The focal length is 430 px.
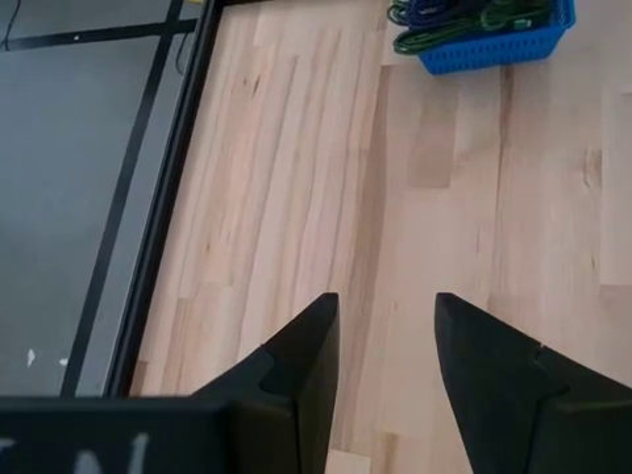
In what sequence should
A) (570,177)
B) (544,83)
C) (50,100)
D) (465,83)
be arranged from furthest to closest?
(50,100) > (465,83) > (544,83) > (570,177)

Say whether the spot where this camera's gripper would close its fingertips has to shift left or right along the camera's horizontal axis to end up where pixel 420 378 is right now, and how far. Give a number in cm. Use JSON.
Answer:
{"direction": "right", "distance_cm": 7.8}

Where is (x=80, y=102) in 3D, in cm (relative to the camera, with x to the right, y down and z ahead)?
(-105.7, -61.0, 201.3)

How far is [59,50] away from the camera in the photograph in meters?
2.171

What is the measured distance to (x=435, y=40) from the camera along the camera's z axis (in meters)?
0.401

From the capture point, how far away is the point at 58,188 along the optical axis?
1910mm

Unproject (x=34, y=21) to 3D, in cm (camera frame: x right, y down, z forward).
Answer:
(-143.6, -110.5, 230.7)

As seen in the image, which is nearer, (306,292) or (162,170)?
(306,292)

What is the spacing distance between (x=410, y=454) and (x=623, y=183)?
0.314 meters

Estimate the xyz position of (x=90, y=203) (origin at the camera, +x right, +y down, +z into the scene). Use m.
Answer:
(-0.919, -0.137, 1.819)

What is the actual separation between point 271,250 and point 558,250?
292 mm

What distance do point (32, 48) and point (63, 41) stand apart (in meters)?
0.208

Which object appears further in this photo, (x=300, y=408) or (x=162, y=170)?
(x=162, y=170)

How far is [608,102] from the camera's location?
0.388m

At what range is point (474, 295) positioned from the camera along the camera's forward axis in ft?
1.276

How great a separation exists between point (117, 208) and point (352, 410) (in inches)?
63.27

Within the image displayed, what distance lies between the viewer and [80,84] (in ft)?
6.709

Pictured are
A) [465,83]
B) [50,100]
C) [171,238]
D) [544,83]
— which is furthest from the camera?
[50,100]

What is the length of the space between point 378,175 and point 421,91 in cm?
10.8

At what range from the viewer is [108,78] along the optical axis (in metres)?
1.990

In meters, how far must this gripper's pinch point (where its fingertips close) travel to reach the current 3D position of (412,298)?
0.313

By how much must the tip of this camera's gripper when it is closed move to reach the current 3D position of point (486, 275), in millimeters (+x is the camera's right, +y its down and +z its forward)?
(142, 17, 281)

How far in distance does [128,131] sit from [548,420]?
203.0 cm

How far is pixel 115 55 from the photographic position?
2.015m

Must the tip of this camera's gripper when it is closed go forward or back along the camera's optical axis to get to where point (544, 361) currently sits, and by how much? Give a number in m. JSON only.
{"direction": "back", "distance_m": 0.042}

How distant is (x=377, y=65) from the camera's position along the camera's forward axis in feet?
1.625

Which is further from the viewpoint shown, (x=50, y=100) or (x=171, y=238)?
(x=50, y=100)
